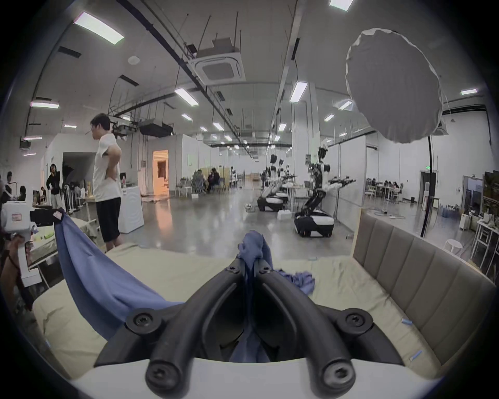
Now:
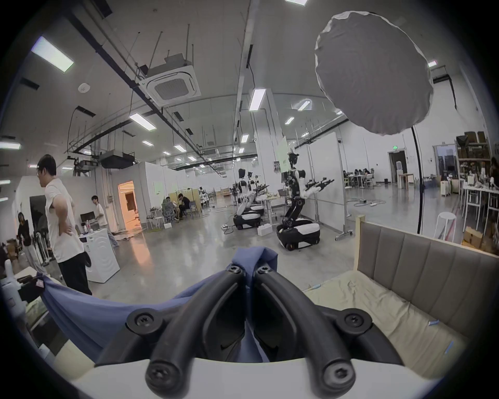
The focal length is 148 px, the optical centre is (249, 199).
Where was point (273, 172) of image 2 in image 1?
[304, 164]
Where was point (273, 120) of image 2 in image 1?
[312, 114]
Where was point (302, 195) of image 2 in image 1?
[323, 188]
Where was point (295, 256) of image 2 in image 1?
[306, 243]
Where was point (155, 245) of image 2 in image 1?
[178, 212]
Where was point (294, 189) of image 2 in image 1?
[318, 181]
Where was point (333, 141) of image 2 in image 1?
[362, 144]
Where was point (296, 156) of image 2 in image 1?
[325, 151]
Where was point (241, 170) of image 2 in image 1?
[273, 156]
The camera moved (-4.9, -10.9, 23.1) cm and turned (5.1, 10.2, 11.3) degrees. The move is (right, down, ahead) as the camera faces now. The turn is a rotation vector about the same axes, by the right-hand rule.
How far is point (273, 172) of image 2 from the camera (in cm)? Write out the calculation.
Match in image 1: (304, 164)
Lens distortion: small
Corrected for the turn = (304, 164) rotated by (-5.1, -10.2, -11.3) degrees = (269, 172)
Shift in x = 269 - 273 = -4 px, too small to triangulate
Depth ≈ 576.4 cm
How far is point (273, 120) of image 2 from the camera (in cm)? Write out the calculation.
Match in image 1: (312, 114)
Lens distortion: too large to triangulate
Depth ≈ 556.0 cm
